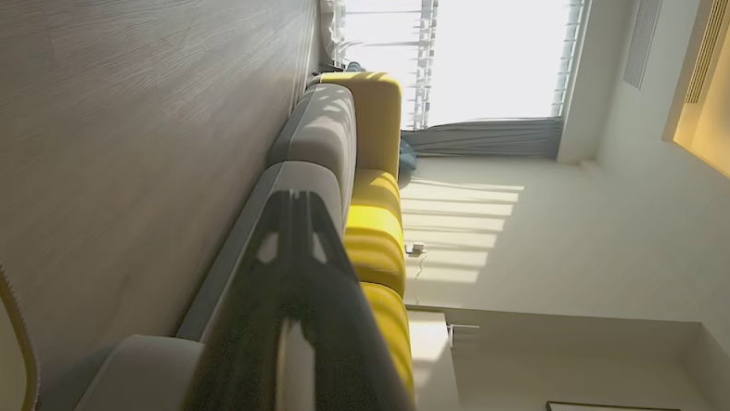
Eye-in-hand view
The point at 562,71 appears at a camera distance of 4.04 meters.
Given the point at 345,151 and the point at 544,361, the farther one from the lens is the point at 544,361.
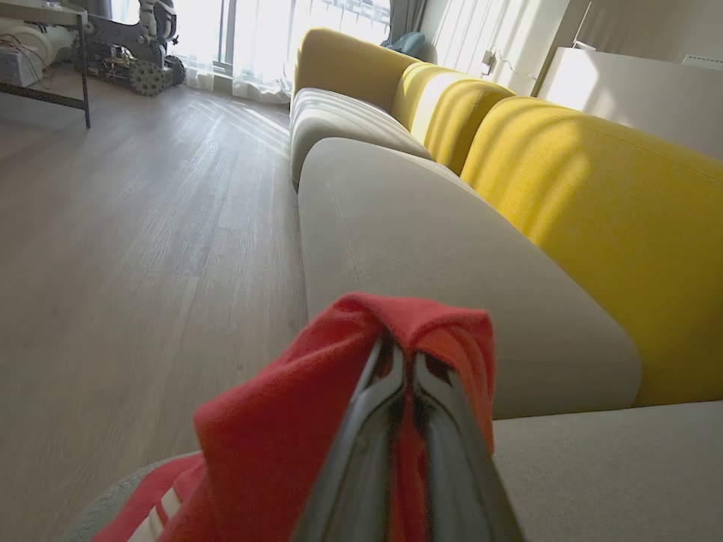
The grey seat located at 679,466 appears at a camera distance of 0.38 meters.
Given the point at 436,52 and the point at 215,36, the farther one from the lens is the point at 215,36.
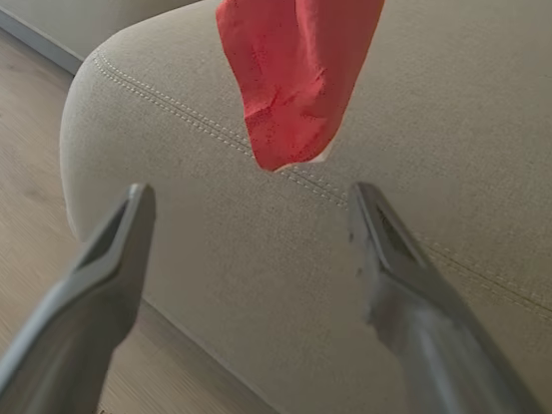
The grey seat located at 526,94 appears at a camera distance of 0.41 meters.
Given the point at 11,170 and the point at 182,70, the farther one from the lens is the point at 11,170.
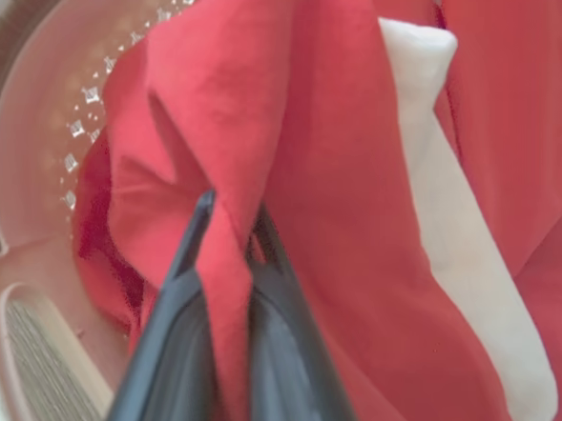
The point at 52,155 appears at a camera distance of 0.14 meters.
Given the point at 561,190 and the point at 2,145, the farther one from the lens is the point at 561,190.
